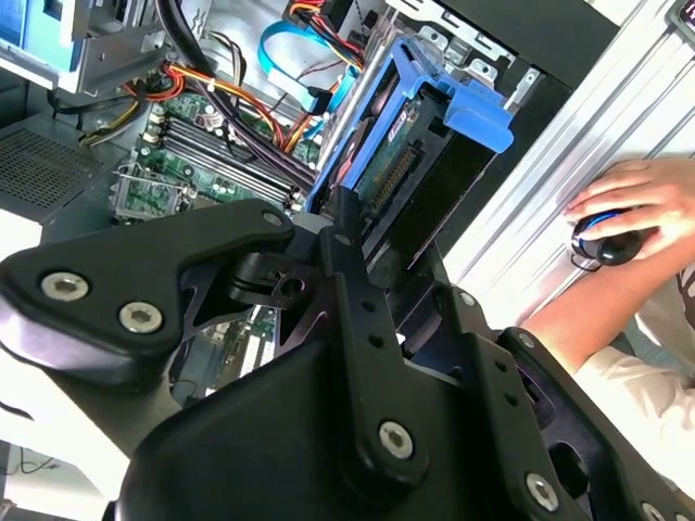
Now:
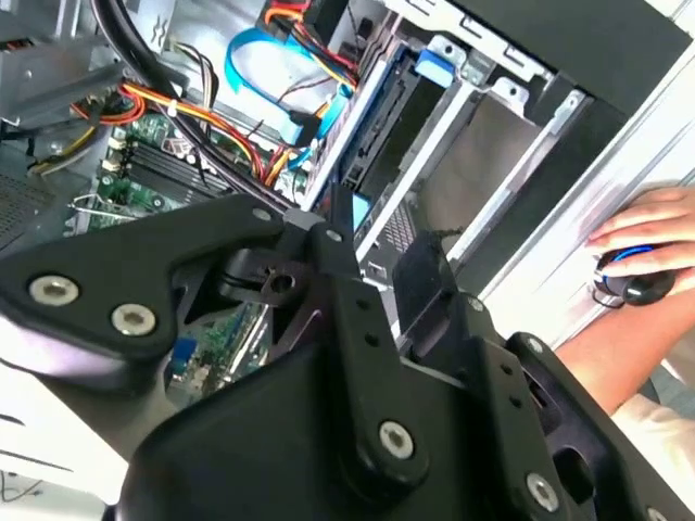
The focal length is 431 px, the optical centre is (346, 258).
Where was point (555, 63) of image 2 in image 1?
[515, 47]
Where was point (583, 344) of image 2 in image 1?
[563, 305]
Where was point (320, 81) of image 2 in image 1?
[331, 65]
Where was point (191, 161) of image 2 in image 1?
[219, 134]
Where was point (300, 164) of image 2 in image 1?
[312, 137]
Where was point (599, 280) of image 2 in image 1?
[577, 244]
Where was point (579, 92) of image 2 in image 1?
[535, 70]
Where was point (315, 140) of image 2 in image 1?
[327, 114]
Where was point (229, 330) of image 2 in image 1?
hidden
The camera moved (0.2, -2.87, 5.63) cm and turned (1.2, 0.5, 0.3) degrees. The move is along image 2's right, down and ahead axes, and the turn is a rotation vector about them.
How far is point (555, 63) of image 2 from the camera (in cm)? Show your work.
Match in image 1: (515, 47)
Lens distortion: small
Corrected for the turn = (515, 47) rotated by (-1.2, -0.5, -0.3) degrees = (508, 58)
Disparity in x = 508 - 555 = -47 px
Pixels from centre = 508 - 346 = 162 px
Depth = (focal length * move right - pixels from centre * move ahead) / disparity = (431 * 0.2 - 162 * 5.63) / (-47) = (86.2 - 912.06) / (-47) = -825.86 / (-47) = 17.6 cm
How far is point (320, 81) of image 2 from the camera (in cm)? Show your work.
Match in image 1: (331, 65)
Lens distortion: small
Corrected for the turn = (331, 65) rotated by (-1.2, -0.5, -0.3) degrees = (326, 76)
Disparity in x = 326 - 320 = 6 px, too small to triangulate
Estimated depth ~ 33.0 cm
